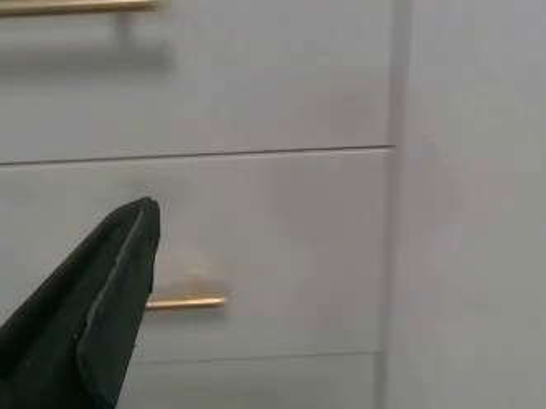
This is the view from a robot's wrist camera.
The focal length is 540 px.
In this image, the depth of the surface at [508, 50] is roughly 34.3 cm.
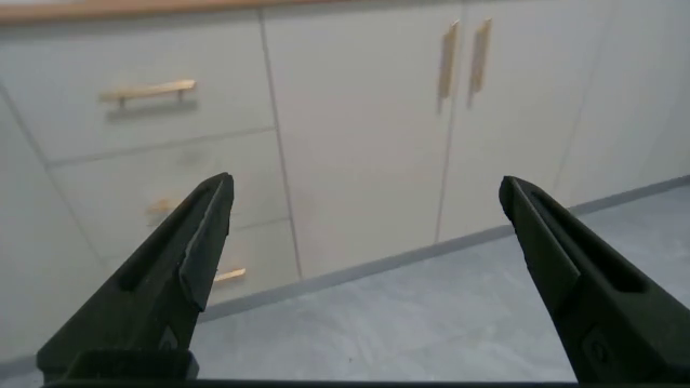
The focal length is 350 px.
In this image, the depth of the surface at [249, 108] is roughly 72.5 cm.
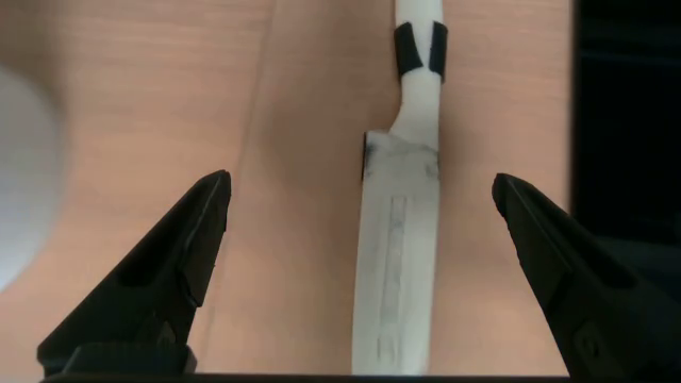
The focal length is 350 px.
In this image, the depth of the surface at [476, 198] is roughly 21.4 cm.
